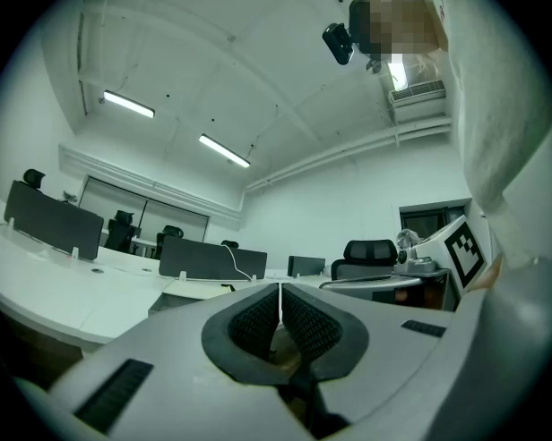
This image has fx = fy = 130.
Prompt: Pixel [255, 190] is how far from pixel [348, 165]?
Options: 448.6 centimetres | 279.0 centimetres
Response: 279.0 centimetres

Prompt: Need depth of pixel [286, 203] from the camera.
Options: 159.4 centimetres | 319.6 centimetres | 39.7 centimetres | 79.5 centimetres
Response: 319.6 centimetres

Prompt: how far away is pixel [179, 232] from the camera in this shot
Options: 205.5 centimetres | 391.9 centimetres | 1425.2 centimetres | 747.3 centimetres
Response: 205.5 centimetres

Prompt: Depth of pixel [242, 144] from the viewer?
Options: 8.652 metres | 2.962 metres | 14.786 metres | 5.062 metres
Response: 2.962 metres

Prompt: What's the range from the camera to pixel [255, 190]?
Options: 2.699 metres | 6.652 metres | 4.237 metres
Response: 4.237 metres

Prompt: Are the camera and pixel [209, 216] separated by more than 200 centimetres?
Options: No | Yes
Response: Yes

